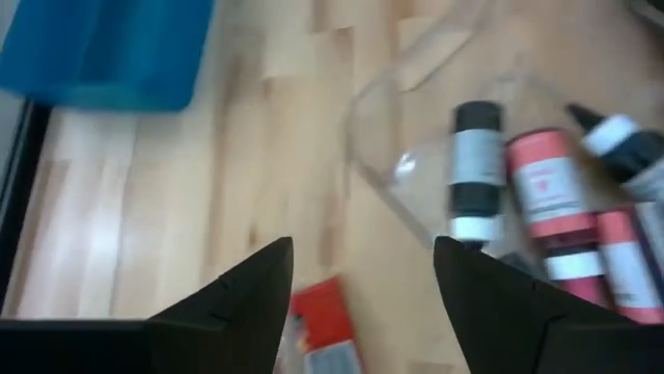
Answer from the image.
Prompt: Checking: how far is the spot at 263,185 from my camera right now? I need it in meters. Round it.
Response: 0.30 m

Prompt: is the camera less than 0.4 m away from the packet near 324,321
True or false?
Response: True

